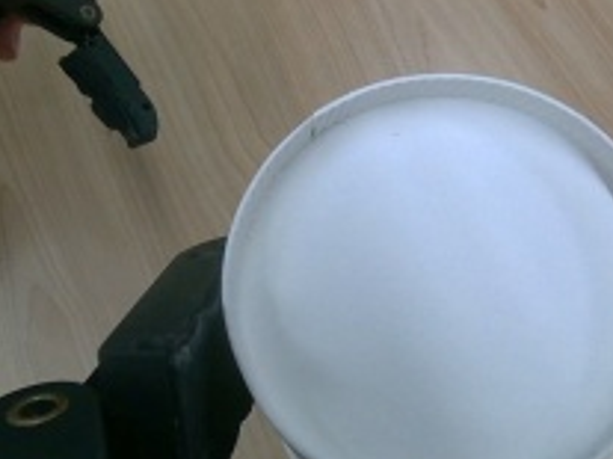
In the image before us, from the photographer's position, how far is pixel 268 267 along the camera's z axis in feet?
0.268

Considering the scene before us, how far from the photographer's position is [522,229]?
7.9 cm

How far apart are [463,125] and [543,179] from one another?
0.013 m

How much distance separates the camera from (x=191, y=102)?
33.6 cm

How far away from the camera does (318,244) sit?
0.269 ft

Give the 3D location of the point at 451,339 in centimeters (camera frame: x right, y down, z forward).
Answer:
(1.7, 1.3, 7.6)

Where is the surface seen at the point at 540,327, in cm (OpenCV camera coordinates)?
(2.8, 1.2, 7.5)

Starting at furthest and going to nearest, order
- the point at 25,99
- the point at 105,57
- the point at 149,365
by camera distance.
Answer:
the point at 25,99
the point at 105,57
the point at 149,365

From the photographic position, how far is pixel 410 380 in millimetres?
75

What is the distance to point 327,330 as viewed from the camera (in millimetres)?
78

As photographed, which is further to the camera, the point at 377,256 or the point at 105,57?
the point at 105,57

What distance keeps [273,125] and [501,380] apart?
0.260 meters

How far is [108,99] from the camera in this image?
246 millimetres

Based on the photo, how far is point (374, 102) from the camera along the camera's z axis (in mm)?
85

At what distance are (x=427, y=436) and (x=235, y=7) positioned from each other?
317mm

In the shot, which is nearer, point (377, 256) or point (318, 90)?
point (377, 256)

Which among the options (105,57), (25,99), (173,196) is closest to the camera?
(105,57)

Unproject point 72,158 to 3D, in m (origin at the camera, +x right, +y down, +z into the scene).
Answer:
(-0.115, -0.035, 0.339)

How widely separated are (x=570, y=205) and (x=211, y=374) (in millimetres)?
49

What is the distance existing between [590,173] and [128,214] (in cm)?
27.0

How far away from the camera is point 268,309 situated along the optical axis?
80 millimetres

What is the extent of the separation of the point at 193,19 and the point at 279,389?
0.312 m
